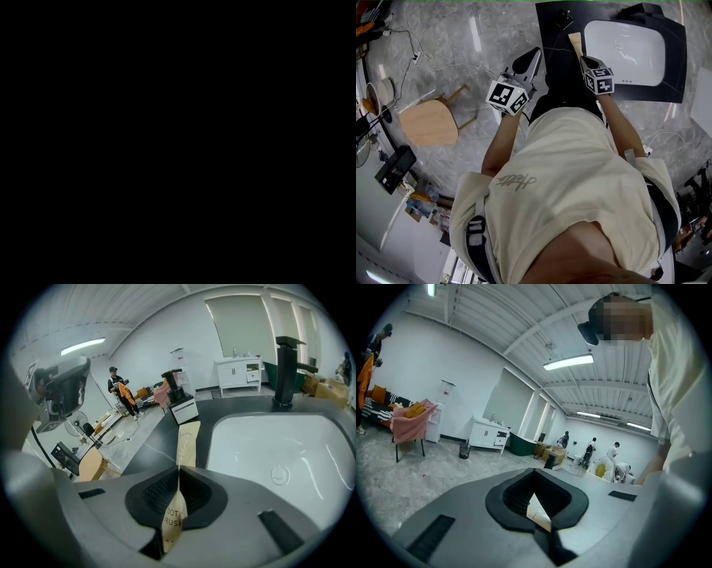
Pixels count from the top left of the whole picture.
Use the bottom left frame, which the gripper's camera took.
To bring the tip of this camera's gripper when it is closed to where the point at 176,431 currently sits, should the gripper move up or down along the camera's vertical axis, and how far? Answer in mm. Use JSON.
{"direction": "up", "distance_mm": 30}

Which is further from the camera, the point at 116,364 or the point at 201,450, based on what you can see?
the point at 116,364

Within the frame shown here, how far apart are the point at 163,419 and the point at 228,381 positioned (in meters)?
2.034

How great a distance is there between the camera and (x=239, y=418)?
18.4cm

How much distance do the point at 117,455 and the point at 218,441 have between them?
6.551 feet

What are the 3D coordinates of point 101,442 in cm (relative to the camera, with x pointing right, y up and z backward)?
(-267.9, -67.8, -225.9)

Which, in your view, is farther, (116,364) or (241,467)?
(116,364)

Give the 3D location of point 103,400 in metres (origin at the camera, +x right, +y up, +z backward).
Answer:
(-3.254, 0.973, -2.855)

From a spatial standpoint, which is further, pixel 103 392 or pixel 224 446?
pixel 103 392

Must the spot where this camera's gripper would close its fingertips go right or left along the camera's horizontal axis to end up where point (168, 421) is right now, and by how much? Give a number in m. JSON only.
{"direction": "left", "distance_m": 0.027}

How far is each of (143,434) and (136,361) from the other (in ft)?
9.065

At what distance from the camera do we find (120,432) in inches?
89.55

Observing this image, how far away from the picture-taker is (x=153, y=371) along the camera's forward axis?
2576 mm

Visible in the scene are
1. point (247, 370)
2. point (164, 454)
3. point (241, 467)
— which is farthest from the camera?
point (247, 370)

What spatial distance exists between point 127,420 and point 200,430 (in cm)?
322.3

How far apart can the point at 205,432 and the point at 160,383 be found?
306.5 centimetres

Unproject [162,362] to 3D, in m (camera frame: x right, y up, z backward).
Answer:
(-0.517, 1.915, -2.296)

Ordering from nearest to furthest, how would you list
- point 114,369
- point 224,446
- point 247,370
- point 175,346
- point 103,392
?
point 224,446
point 247,370
point 114,369
point 175,346
point 103,392

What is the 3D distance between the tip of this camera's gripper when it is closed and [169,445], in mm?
91

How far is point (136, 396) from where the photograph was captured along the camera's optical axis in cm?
335.9

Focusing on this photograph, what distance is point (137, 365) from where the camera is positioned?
2.561m

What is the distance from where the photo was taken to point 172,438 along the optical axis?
21.3 centimetres

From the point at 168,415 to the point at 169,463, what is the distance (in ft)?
0.619

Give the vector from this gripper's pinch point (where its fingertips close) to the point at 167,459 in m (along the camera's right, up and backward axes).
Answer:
(-0.017, -0.026, -0.062)

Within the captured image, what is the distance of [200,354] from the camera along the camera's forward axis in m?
1.796

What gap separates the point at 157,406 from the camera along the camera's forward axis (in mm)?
2702

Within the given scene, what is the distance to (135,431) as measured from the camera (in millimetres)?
1952
